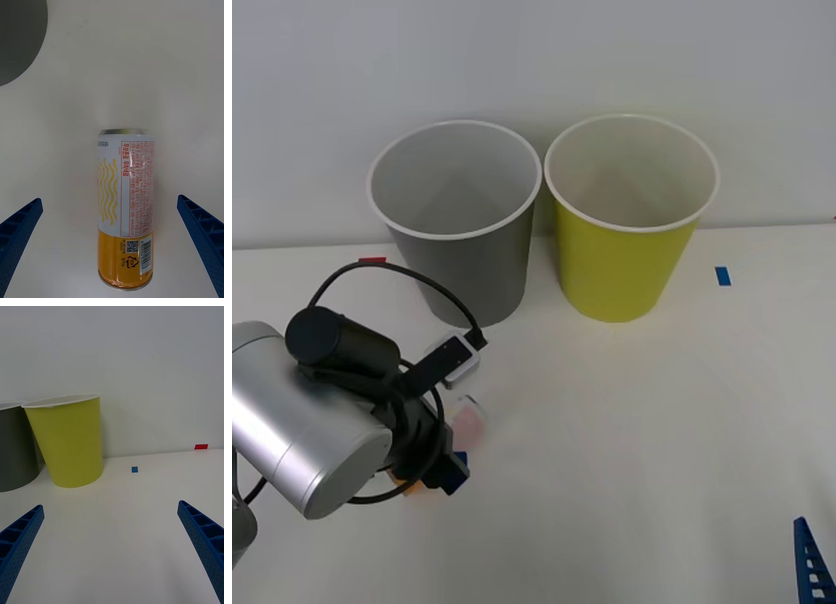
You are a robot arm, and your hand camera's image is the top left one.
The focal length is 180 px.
The distance between the camera and the spot at <47, 171> comes out to 21.2 cm.
The z-distance from the camera to the slim can at <124, 209> is 14.7 cm.
A straight line from the slim can at <124, 209> to the spot at <106, 72> would be 14.1 cm long.
